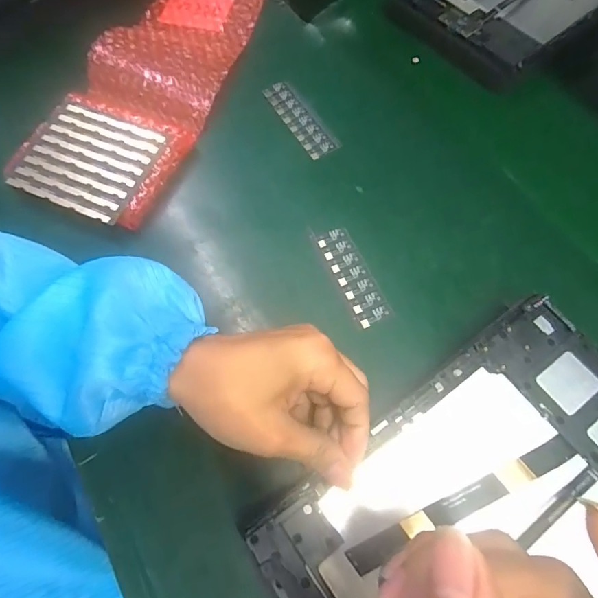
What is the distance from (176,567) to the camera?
26.0 cm

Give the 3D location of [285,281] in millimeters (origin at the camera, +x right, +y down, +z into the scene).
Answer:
(-11, -14, 325)

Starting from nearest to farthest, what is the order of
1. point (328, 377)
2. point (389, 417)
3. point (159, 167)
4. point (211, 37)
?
point (328, 377), point (389, 417), point (159, 167), point (211, 37)

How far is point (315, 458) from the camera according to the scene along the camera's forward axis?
23.7 cm

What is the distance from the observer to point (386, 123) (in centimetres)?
37.7

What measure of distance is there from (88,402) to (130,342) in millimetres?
37

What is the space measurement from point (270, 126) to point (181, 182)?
3.79 inches

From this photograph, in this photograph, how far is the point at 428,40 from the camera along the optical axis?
1.336ft

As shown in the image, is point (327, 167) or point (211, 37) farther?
point (211, 37)

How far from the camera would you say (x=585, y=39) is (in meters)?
0.394

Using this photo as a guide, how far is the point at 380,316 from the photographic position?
315 millimetres

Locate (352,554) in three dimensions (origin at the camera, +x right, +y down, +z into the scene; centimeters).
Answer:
(2.9, 13.8, 24.0)

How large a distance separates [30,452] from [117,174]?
0.706 ft

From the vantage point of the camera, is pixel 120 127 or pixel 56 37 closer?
pixel 120 127

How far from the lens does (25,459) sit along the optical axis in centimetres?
28.9

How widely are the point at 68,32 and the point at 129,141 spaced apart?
0.594 ft

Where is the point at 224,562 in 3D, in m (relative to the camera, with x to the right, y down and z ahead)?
(-0.045, 0.155, 0.259)

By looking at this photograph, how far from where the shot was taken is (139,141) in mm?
352

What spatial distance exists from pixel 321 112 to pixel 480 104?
0.143 meters

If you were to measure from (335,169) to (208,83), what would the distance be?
0.144 meters

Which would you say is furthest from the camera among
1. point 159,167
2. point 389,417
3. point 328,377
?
point 159,167

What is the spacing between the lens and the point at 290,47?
417mm
